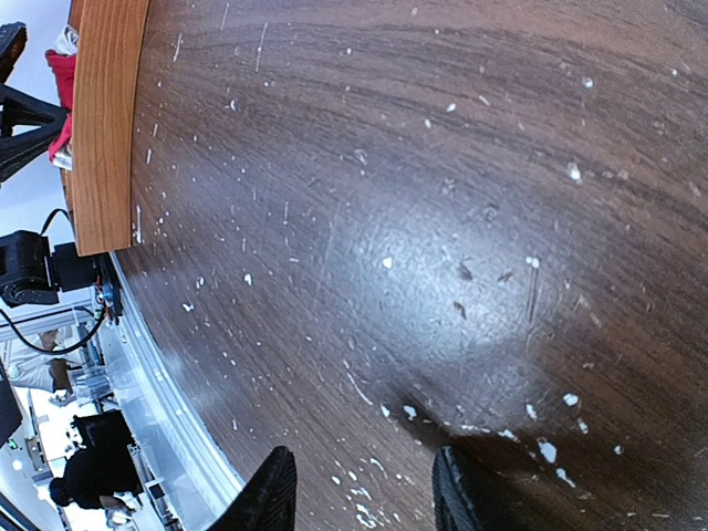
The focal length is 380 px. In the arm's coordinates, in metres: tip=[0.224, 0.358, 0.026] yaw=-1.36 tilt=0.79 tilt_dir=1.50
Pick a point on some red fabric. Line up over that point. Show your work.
Red fabric: at (62, 65)
Spot straight below the gripper: (402, 438)
Error right in the image ≈ -0.279 m
Error up in the image ≈ 0.192 m
Image right, in the arm's axes = (cos(yaw), sin(yaw)) = (cos(-1.36), sin(-1.36)) = (0.209, -0.978)
Image up, in the arm's axes = (-sin(yaw), cos(yaw)) = (0.978, 0.209)
Move = error right · image right + error up · image up = -0.279 · (0.209, -0.978) + 0.192 · (0.978, 0.209) = (0.129, 0.313) m
New position = tip + move = (0.224, 0.358) + (0.129, 0.313) = (0.353, 0.671) m
Length of the move = √(0.129² + 0.313²) = 0.339 m
Lined up before the move (within 0.02 m)? 0.339 ≥ 0.02, so no
